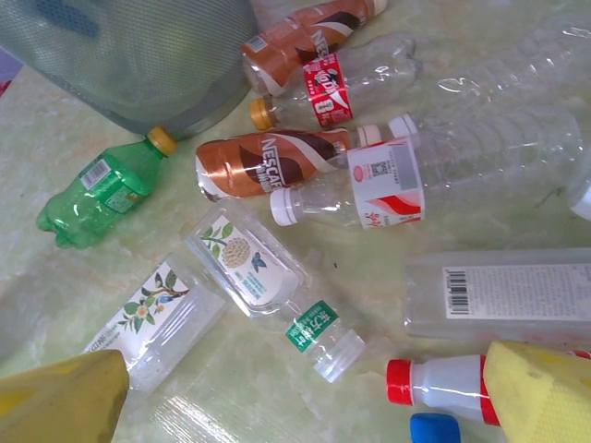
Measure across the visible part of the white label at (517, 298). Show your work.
Actual span ≈ 3.2 cm
Edges: (517, 266), (517, 318)
Span in pixels = 318 - 266 = 52 px
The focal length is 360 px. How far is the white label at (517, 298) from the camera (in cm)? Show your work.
Distance from the camera = focal length * actual span / span in pixels = 360 * 3.2 / 52 = 22.2 cm
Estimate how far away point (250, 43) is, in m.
0.34
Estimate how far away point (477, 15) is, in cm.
35.3
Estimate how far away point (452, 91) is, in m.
0.29
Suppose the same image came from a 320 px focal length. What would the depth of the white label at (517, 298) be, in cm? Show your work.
Distance from the camera = focal length * actual span / span in pixels = 320 * 3.2 / 52 = 19.7 cm
